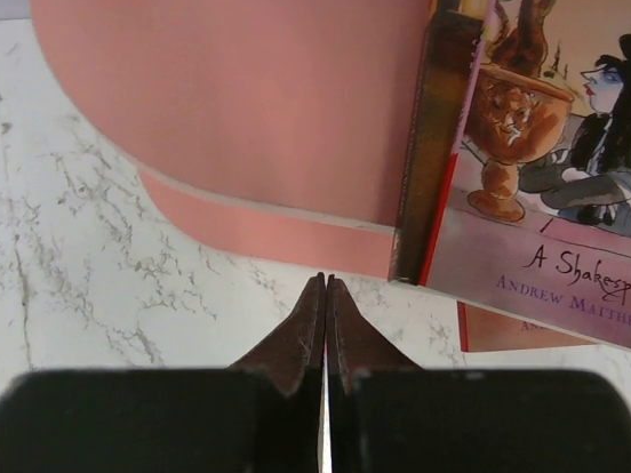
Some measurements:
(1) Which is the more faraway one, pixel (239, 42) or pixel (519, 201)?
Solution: pixel (239, 42)
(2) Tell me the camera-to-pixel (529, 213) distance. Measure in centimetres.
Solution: 14.7
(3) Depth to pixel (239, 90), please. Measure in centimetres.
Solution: 16.7
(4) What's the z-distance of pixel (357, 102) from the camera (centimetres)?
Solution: 17.2
